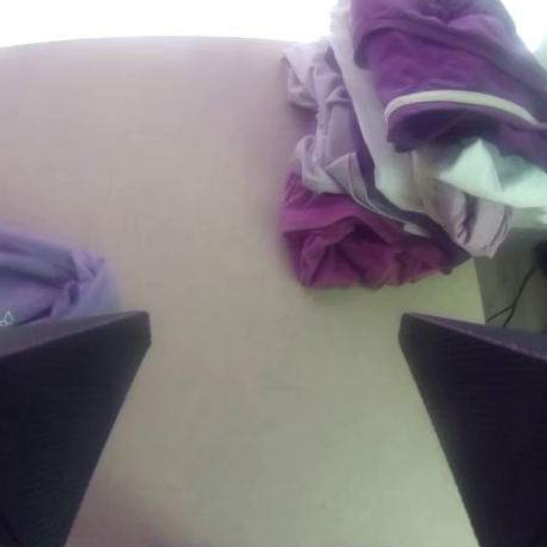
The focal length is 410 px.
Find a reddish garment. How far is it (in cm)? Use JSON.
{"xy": [354, 249], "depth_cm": 37.0}
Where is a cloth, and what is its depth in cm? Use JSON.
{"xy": [464, 87], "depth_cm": 26.5}
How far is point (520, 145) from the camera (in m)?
0.27
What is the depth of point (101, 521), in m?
0.25
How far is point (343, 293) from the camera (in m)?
0.38
